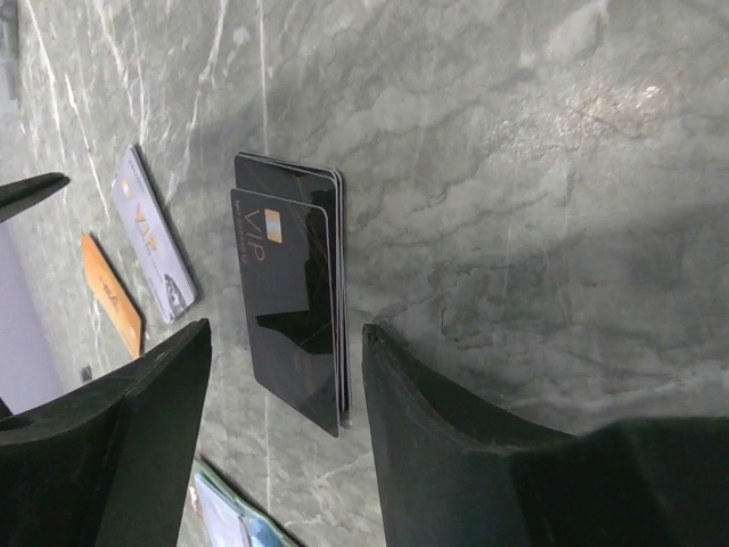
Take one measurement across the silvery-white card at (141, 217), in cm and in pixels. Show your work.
Real size: about 8.7 cm
Edges: (119, 166), (183, 312)
Size in pixels = sqrt((183 - 119)^2 + (312 - 166)^2) = 159 px
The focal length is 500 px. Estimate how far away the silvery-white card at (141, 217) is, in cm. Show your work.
Distance = focal length * real size / size in pixels = 500 * 8.7 / 159 = 27.4 cm
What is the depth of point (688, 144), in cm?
7.8
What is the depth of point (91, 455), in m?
0.066
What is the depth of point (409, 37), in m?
0.112
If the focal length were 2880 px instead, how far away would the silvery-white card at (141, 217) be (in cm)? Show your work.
Distance = focal length * real size / size in pixels = 2880 * 8.7 / 159 = 157.6 cm
